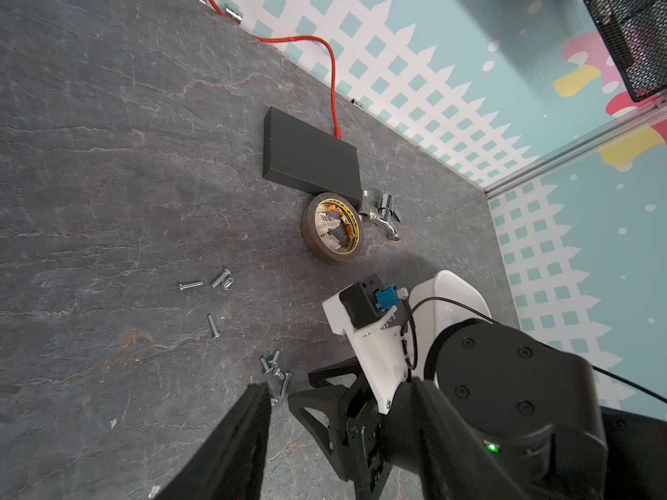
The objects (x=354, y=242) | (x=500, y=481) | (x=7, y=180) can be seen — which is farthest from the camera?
(x=354, y=242)

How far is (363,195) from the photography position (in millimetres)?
461

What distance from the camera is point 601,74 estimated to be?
56.6cm

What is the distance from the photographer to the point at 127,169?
279 mm

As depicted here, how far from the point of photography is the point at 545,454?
0.13m

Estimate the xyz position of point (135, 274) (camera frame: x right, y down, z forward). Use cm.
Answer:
(-18.1, 2.1, 25.7)

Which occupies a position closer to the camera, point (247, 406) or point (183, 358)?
point (247, 406)

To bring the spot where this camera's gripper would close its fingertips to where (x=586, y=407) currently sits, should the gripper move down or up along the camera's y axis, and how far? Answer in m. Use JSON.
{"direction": "down", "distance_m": 0.021}

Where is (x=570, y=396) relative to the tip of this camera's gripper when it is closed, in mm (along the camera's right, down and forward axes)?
(112, 18, 37)

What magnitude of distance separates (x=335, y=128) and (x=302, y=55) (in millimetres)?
157

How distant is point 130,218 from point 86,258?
47mm

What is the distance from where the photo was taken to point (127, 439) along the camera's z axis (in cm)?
22.1

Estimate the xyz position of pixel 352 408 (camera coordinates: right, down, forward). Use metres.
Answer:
(0.016, 0.117, 0.223)

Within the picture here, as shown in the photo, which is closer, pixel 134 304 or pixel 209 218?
pixel 134 304

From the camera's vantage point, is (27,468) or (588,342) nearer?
(27,468)

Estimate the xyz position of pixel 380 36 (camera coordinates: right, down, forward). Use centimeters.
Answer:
(8.5, -36.3, 49.6)

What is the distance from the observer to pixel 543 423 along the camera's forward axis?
0.435 feet

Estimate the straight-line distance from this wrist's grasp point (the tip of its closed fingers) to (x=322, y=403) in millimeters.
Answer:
162

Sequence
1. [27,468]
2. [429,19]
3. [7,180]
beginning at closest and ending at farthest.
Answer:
[27,468] < [7,180] < [429,19]

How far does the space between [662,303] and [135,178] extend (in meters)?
0.93

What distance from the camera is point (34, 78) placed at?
256 mm

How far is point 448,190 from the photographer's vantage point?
2.302 ft

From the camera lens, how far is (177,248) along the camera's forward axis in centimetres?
28.5

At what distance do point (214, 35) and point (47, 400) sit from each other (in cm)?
44.1

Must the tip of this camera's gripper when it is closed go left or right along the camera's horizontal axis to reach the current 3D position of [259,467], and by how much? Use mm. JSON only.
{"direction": "left", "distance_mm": 23}

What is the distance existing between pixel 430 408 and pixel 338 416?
164mm

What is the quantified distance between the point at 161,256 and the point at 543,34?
708mm
